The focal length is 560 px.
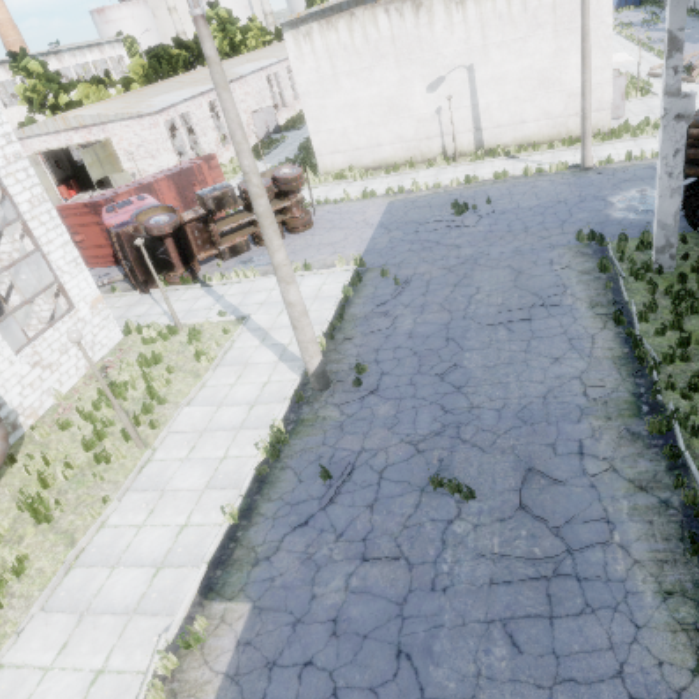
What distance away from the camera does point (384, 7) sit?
1126 inches

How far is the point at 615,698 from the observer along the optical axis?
7.06m

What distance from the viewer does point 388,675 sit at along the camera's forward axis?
8.21 m

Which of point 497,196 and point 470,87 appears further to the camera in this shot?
point 470,87

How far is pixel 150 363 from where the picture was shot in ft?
60.7

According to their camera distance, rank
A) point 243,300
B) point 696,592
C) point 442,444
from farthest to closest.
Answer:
point 243,300, point 442,444, point 696,592

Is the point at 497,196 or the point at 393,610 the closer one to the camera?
the point at 393,610

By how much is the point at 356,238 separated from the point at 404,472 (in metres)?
14.5

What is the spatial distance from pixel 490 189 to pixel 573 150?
6.06 meters

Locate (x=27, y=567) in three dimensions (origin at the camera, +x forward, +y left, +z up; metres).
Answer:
(12.21, 6.49, -4.48)

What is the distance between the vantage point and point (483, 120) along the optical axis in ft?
99.1

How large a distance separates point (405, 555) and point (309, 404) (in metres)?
5.65

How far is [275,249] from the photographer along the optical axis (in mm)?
13031

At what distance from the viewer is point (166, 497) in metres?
13.0

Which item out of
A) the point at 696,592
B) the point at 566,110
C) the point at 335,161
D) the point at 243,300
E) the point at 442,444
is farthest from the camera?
the point at 335,161

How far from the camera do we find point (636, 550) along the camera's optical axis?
874cm

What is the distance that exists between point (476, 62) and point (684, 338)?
21.8m

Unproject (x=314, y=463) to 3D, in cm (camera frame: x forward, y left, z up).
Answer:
(1256, 71, -254)

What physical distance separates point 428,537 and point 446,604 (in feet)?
4.60

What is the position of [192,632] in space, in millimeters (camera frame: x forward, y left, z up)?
(9562, 2541, -4712)

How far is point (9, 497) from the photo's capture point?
14478 millimetres

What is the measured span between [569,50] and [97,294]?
965 inches

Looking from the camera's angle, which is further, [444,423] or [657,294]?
[657,294]
